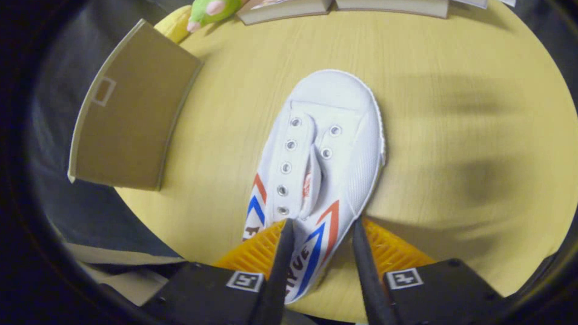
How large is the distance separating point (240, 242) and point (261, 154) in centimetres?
11.5

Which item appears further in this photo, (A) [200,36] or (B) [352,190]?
(A) [200,36]

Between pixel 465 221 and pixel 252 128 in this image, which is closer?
pixel 465 221

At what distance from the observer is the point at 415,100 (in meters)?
0.143

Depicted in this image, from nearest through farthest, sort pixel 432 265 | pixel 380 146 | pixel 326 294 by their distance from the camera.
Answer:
pixel 432 265 < pixel 380 146 < pixel 326 294

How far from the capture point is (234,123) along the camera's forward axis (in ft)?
0.766

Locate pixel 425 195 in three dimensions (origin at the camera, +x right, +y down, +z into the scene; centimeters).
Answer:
(10.5, 3.3, 12.8)

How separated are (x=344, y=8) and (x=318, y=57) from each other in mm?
119

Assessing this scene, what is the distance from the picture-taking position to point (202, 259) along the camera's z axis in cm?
23.5

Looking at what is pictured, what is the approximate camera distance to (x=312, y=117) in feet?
0.488

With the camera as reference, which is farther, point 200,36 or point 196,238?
point 200,36

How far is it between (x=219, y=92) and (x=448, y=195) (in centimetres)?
30.4

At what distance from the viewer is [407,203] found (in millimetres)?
134

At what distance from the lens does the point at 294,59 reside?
212 mm

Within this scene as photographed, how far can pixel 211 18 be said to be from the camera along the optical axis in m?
0.293

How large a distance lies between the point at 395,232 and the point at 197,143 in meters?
0.263

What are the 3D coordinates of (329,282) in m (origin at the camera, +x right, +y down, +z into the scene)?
(0.031, 0.132, 0.152)

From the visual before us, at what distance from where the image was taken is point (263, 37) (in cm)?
24.8

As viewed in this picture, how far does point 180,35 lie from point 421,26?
58.1 cm

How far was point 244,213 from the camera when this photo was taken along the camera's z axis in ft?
0.671

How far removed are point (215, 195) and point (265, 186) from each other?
0.102 m

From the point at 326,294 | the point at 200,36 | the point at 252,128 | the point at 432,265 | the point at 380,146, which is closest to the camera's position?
the point at 432,265

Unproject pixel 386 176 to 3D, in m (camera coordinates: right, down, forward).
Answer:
(0.077, 0.014, 0.146)
